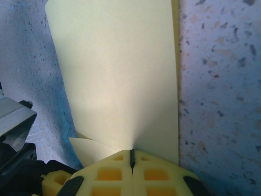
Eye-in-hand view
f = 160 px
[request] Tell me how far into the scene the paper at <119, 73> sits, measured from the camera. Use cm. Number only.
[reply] 8.7
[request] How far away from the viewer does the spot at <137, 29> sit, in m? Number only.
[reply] 0.072
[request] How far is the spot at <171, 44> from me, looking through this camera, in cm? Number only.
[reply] 6.3
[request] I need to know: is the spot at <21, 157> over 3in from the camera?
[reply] Yes.
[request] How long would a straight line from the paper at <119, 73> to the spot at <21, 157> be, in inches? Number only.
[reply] 5.3
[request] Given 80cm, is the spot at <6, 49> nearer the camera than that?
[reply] Yes.
